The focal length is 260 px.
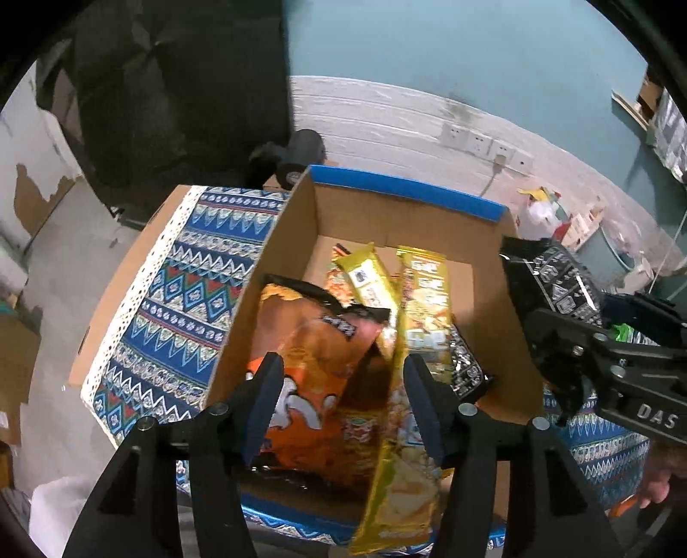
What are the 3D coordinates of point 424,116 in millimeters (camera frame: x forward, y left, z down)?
(654, -255, -534)

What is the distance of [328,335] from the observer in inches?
6.61

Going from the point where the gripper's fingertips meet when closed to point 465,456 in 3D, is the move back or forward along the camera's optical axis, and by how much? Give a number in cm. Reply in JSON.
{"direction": "back", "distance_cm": 7.6}

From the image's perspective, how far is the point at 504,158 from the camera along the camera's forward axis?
669 mm

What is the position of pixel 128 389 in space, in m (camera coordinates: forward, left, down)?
(0.215, 0.248, 0.116)

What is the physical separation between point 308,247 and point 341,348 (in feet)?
0.562

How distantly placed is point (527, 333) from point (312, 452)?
147mm

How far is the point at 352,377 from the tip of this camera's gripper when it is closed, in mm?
79

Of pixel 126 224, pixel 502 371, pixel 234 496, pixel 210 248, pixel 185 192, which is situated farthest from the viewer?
pixel 126 224

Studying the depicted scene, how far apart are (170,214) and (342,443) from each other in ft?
1.363

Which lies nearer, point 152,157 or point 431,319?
point 431,319

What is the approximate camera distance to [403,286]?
0.185 meters

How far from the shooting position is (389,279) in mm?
221

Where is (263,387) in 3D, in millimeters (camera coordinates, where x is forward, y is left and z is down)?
(91, 29, 37)

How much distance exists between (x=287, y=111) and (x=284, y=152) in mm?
161

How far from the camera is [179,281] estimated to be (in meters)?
0.310

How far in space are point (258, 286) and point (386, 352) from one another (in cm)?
11.1

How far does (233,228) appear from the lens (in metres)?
0.353

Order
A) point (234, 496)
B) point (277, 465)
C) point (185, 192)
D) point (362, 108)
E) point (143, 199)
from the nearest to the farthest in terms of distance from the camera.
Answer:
point (234, 496) < point (277, 465) < point (185, 192) < point (143, 199) < point (362, 108)

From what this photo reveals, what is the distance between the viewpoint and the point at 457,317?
11.45 inches

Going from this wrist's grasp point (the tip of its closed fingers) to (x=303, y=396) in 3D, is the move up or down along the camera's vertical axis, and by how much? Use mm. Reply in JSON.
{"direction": "down", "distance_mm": 32}

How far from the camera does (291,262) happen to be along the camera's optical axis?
26.6 cm

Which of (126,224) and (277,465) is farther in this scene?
(126,224)

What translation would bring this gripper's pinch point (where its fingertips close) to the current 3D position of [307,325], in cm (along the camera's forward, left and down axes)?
(3.6, 2.2, -1.2)

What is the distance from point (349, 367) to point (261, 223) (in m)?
0.261

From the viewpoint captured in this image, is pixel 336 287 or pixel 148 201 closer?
pixel 336 287

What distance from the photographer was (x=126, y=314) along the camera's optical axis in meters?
0.272
